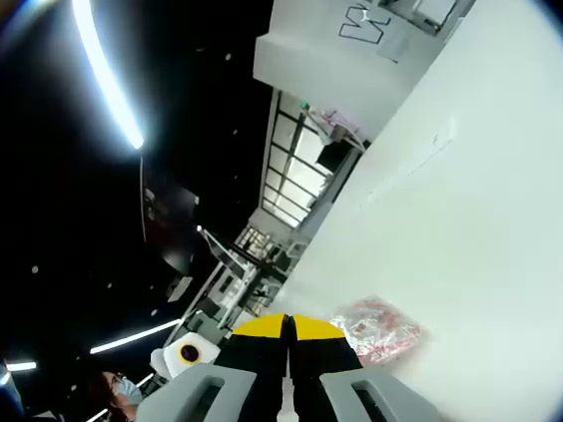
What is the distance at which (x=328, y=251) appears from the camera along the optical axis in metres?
0.46

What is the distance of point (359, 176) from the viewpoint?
73.2 centimetres

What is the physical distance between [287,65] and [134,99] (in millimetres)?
1872

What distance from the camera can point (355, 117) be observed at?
2.36 m

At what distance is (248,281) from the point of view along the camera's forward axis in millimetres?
737

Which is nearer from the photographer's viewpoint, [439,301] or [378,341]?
[439,301]

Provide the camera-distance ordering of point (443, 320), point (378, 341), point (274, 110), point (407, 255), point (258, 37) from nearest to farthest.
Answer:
point (443, 320) → point (378, 341) → point (407, 255) → point (258, 37) → point (274, 110)

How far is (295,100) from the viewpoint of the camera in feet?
10.95

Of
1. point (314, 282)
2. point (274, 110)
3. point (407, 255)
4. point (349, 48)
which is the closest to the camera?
point (407, 255)

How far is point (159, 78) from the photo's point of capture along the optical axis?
1.59 metres

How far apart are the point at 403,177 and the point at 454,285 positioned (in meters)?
0.24

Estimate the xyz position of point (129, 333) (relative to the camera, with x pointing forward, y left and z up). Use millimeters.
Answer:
(3184, 3408, -2704)

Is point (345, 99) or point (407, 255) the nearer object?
point (407, 255)

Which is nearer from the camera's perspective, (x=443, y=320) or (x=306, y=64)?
(x=443, y=320)

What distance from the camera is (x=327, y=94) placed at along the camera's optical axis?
91.31 inches

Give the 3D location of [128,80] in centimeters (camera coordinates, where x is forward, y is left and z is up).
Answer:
(131.3, 145.1, 125.9)

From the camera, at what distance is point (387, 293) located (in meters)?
0.15

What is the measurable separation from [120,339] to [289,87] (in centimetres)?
561.7

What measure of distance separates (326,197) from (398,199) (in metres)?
2.27

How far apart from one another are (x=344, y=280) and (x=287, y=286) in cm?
43.1

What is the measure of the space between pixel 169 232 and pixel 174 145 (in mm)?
2022

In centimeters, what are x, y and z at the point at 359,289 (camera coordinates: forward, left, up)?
(20.8, -8.6, -8.6)

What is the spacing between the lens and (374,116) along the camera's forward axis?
2.19 m
